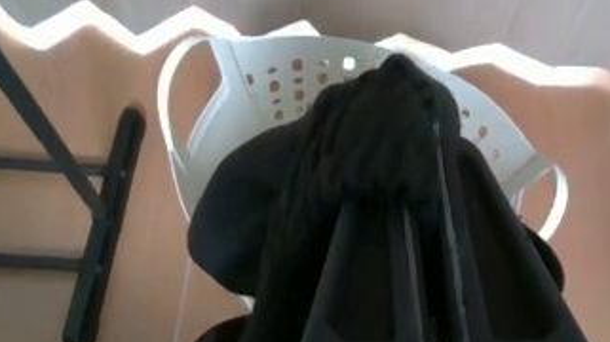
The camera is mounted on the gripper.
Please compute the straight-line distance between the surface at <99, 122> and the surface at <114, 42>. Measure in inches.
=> About 6.9in apart.
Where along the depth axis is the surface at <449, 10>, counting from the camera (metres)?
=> It's roughly 1.048m from the lens.
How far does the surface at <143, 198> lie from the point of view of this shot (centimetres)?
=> The surface at <143, 198> sits about 105.0cm away.
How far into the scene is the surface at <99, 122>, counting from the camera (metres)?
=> The camera is 1.116m from the surface at <99, 122>.
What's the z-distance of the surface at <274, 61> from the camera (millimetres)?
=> Around 825mm.
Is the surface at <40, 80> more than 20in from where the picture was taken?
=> yes
